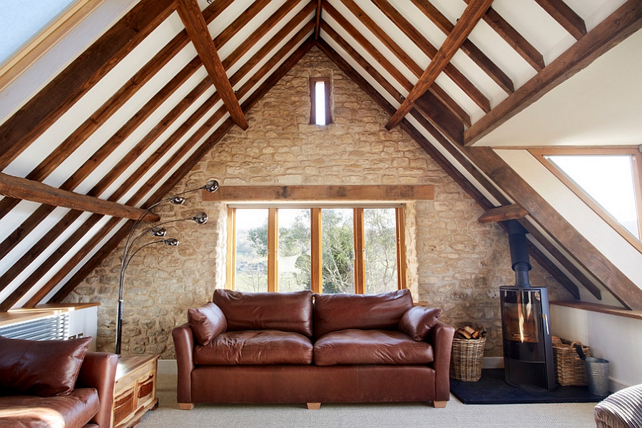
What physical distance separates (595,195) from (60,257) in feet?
17.6

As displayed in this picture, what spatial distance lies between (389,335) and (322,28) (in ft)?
11.8

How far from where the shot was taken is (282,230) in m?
4.92

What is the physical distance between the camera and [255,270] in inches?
191

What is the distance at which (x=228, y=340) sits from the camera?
343 centimetres

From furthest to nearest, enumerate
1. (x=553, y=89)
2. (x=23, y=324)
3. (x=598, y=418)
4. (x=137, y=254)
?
(x=137, y=254) > (x=23, y=324) > (x=553, y=89) > (x=598, y=418)

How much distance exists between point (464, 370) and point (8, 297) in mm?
4584

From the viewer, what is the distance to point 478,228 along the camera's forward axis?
182 inches

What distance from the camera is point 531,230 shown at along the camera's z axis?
4.11m

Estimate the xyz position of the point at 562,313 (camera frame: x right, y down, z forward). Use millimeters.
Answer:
(2758, 1137, 4281)

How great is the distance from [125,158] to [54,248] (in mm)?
1203

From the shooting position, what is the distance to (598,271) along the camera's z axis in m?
3.54

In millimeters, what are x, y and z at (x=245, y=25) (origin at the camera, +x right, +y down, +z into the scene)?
(-667, -1658, 3293)

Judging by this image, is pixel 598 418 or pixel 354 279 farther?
pixel 354 279

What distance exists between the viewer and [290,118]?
4.85m

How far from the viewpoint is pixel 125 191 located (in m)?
3.85

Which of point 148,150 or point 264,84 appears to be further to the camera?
point 264,84

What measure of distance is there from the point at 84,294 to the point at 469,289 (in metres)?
4.64

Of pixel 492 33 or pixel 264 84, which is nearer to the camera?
pixel 492 33

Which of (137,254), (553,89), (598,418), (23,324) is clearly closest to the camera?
(598,418)

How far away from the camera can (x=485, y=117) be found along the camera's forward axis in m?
3.18

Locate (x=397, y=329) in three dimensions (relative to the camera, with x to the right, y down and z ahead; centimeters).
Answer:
(81, 122, 396)

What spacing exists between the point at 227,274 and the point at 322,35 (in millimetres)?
3294
